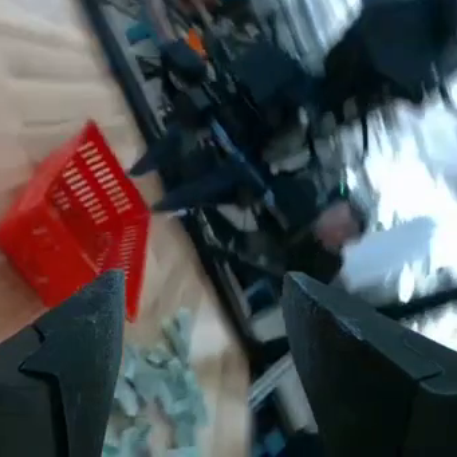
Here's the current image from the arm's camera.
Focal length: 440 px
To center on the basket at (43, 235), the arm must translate left.
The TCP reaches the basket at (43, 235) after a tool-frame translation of 3.6 inches to the left, 1.9 inches down and 6.2 inches forward.
